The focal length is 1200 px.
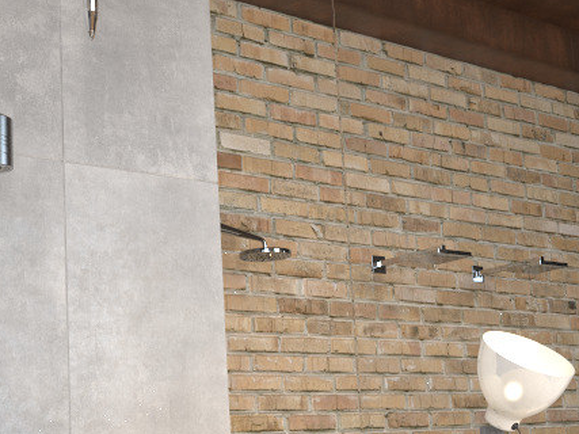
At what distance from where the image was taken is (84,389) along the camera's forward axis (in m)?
3.62

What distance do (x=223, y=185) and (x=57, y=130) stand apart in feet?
3.33

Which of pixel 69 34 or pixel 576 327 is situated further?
pixel 576 327

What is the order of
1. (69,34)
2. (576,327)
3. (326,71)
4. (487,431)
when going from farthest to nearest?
(326,71)
(576,327)
(69,34)
(487,431)

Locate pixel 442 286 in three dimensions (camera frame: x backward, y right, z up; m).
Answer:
(-3.77, 0.48, -0.22)

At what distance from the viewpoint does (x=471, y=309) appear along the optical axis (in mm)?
3833

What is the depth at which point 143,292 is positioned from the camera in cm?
382

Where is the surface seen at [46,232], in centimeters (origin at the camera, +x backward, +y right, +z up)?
(-365, -72, -5)

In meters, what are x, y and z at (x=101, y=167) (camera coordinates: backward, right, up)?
(-3.82, -0.59, 0.15)

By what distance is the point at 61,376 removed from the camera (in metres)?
3.58

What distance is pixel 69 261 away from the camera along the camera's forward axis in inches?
145

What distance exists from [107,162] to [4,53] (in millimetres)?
447

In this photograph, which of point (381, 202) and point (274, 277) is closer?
point (381, 202)

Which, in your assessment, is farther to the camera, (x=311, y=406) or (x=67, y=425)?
(x=311, y=406)

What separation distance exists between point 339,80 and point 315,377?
1500 mm

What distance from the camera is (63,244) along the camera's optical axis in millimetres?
3679

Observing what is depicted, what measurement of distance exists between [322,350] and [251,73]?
1.14m

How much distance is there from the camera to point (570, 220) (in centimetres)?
427

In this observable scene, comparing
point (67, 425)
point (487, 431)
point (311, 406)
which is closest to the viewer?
point (487, 431)

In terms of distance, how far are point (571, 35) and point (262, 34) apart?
49.4 inches

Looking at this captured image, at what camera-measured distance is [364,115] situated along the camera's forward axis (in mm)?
3707

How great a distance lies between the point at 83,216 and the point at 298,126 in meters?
1.45

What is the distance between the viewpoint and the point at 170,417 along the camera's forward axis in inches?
149
